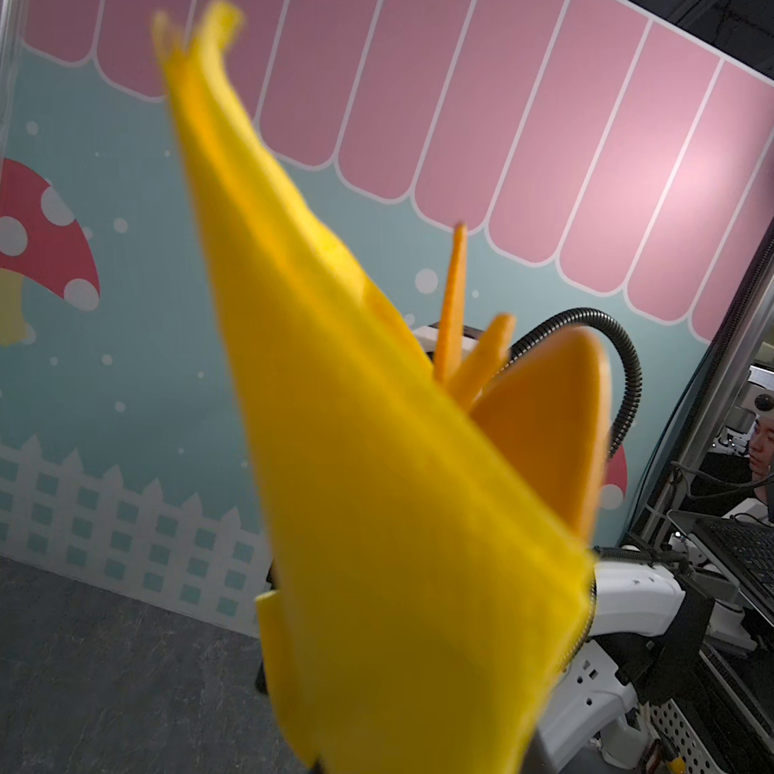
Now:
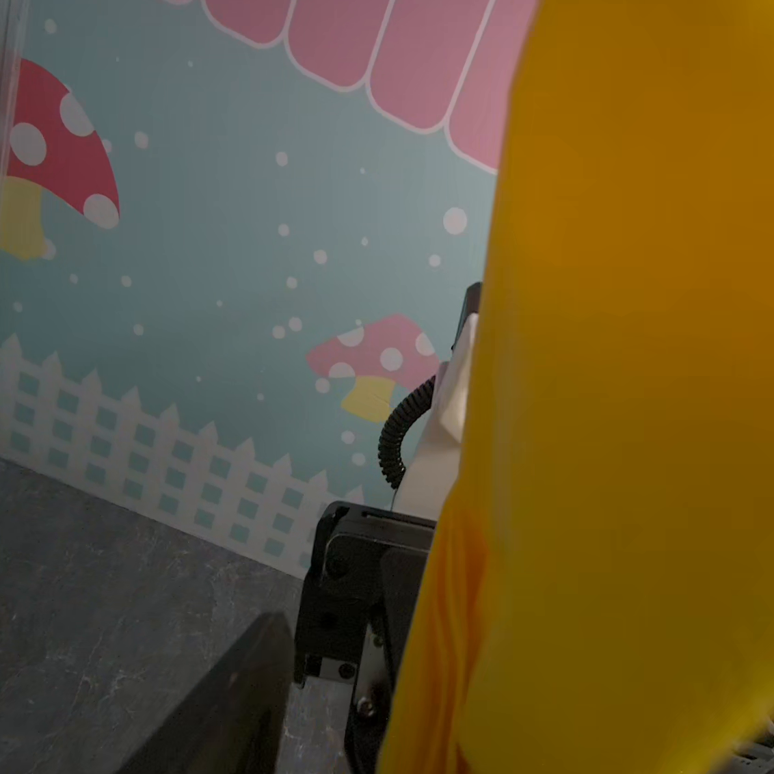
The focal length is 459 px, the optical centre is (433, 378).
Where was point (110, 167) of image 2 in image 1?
[90, 252]
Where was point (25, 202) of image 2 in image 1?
[6, 290]
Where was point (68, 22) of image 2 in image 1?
[49, 123]
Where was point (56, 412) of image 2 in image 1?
[35, 496]
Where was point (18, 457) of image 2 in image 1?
out of view
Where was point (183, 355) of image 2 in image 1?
[165, 428]
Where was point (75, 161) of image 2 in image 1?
[56, 249]
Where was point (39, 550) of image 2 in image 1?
[16, 645]
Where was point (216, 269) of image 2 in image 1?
[196, 342]
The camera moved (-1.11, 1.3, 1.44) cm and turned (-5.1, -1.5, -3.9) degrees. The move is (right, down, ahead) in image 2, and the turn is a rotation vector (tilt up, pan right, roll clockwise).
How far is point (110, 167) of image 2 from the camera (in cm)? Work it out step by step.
Same point in image 1: (90, 252)
Lens distortion: small, but non-square pixels can throw off triangulation
Depth by eye ~ 59.4 cm
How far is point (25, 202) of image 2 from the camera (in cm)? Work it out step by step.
Same point in image 1: (6, 290)
Lens distortion: small, but non-square pixels can throw off triangulation
Depth by eye ~ 61.0 cm
